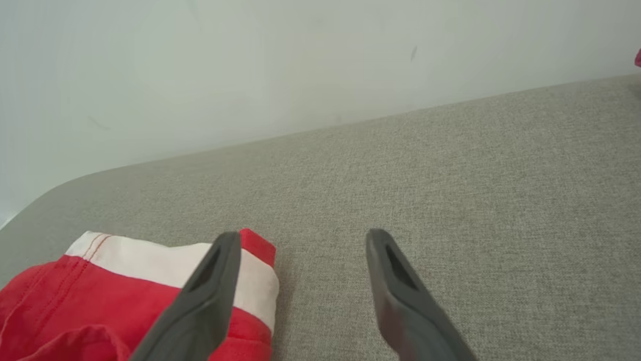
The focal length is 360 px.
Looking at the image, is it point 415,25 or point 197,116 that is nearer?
point 415,25

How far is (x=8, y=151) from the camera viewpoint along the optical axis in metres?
0.679

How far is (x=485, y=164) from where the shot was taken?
0.222 metres

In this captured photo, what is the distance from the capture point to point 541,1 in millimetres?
367

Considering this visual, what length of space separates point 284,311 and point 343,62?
0.345 meters

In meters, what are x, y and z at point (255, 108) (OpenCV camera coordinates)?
(-0.091, -0.099, 0.512)

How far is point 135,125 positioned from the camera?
0.574m

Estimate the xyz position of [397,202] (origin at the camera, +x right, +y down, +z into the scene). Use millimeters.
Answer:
(45, 13, 214)

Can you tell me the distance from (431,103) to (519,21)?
12.2 cm

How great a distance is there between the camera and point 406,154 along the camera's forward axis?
252mm

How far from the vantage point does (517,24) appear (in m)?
0.385

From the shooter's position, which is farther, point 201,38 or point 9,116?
point 9,116

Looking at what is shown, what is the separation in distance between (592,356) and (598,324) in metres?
0.014

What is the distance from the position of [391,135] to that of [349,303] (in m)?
0.151

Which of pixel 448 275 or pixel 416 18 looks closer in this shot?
pixel 448 275

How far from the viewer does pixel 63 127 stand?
0.610 metres

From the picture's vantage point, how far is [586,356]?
0.423 feet
